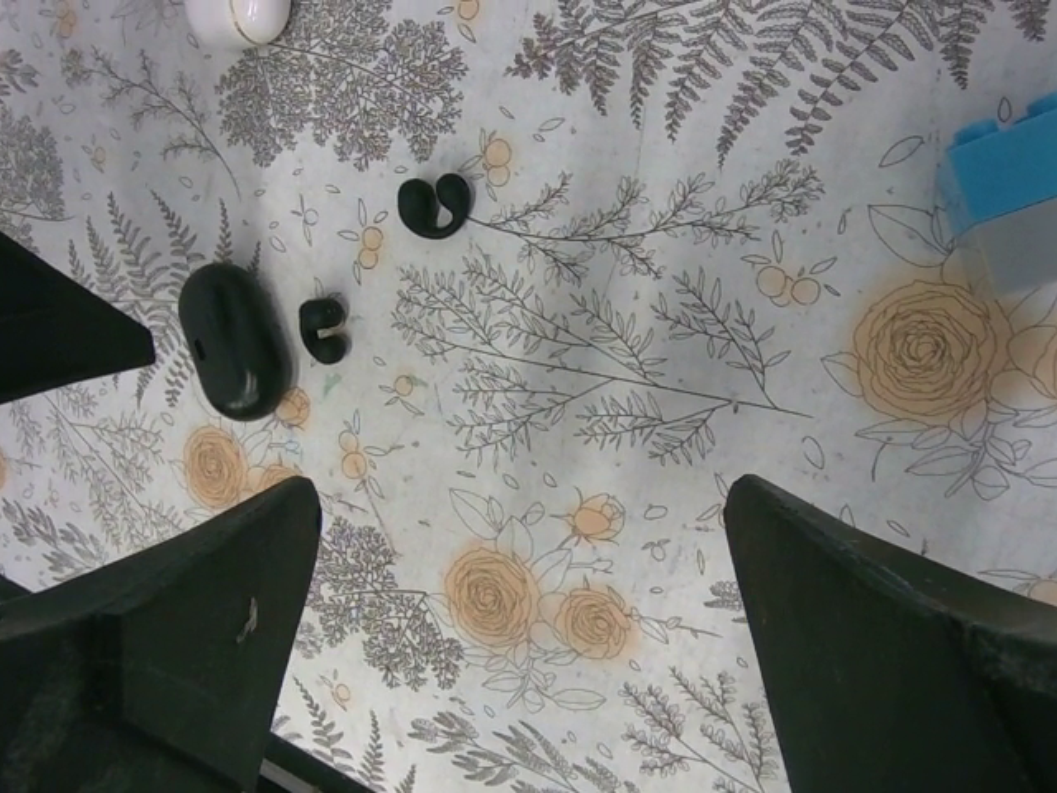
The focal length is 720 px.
Q1. How wide does the hand have to open to take the black oval charging case? No need to be exact.
A1. 37 millimetres

Q2. How long is the black oval charging case please? No need to be exact.
A2. 65 millimetres

Q3. Tell me the distance between the camera and the black oval charging case. No need to be exact.
A3. 287 millimetres

Q4. What depth would a depth sensor at the camera report for the floral cloth? No need to be exact.
A4. 232 millimetres

